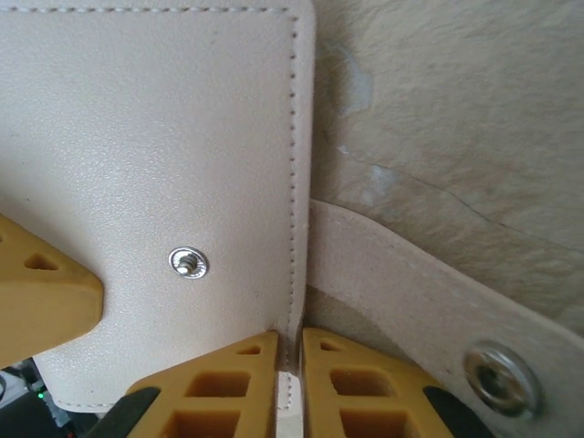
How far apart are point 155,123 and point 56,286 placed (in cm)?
4.2

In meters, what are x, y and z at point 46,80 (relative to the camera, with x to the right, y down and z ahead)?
(-0.045, -0.025, 0.066)

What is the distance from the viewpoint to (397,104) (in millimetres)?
60

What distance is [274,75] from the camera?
0.06m

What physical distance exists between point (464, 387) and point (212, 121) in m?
0.07

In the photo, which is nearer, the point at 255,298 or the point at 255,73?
the point at 255,73

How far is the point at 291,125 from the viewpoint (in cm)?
6.6

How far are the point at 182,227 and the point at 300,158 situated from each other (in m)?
0.03

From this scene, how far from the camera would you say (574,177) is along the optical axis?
0.160ft

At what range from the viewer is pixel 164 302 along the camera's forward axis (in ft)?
0.29

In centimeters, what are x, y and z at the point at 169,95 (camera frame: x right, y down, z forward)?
(-2.2, -2.2, 6.5)

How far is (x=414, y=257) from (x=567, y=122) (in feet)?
0.10

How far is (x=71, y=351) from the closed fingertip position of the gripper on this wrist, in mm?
61

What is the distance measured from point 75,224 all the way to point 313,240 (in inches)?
2.10

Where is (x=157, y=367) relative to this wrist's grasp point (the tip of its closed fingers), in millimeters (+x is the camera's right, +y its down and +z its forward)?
(-37, 8, 5)

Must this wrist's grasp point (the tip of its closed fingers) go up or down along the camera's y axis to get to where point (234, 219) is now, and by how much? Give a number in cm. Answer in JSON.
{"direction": "up", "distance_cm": 3.3}

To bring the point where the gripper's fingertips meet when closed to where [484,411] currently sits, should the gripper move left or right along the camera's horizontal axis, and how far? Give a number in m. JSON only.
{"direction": "right", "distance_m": 0.033}

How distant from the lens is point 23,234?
0.08 metres

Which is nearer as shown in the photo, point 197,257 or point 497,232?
point 497,232

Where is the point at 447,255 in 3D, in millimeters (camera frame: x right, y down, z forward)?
(28, 7, 64)

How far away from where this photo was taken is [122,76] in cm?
6.4

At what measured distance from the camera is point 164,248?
0.08m

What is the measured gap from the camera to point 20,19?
0.06 meters
